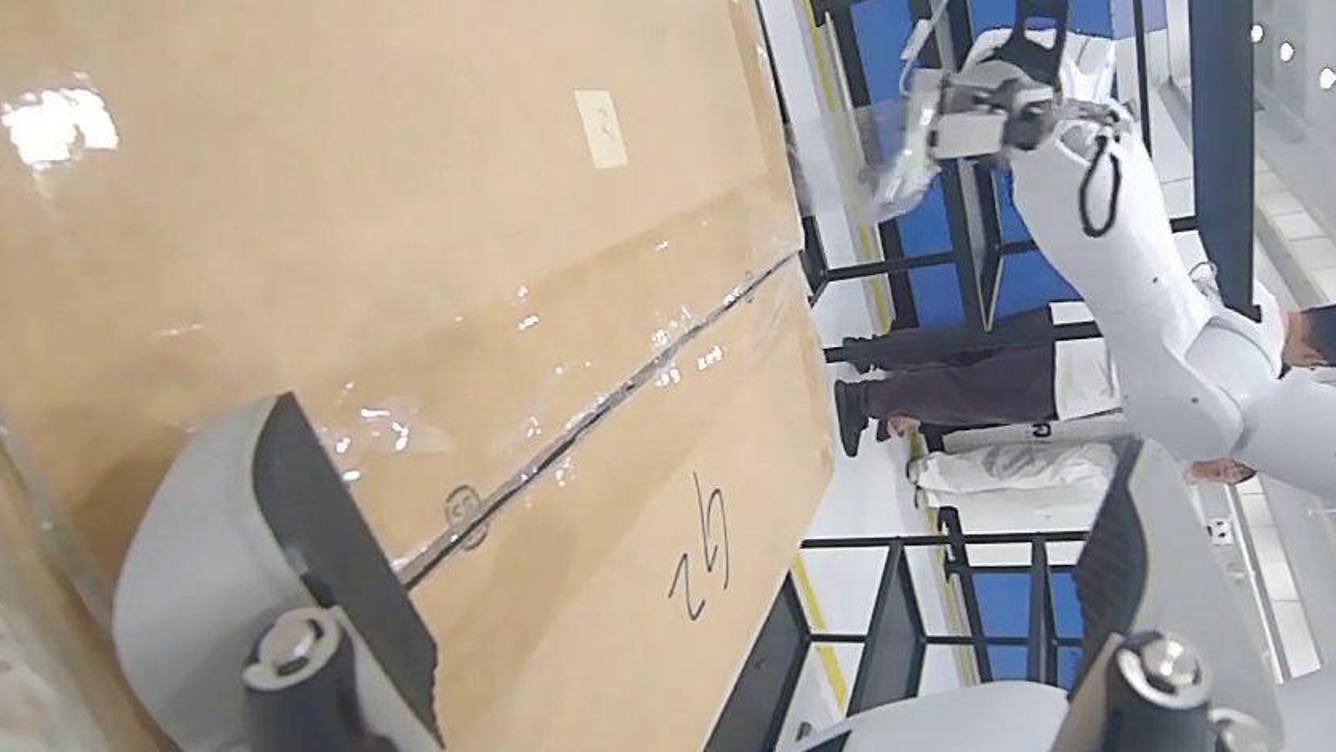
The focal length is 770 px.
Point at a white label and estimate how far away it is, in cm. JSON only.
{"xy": [594, 104], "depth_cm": 20.0}
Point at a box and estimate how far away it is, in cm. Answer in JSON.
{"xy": [138, 140], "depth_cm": 9.6}
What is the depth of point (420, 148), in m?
0.142
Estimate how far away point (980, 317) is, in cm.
111.5
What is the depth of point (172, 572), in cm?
7.6
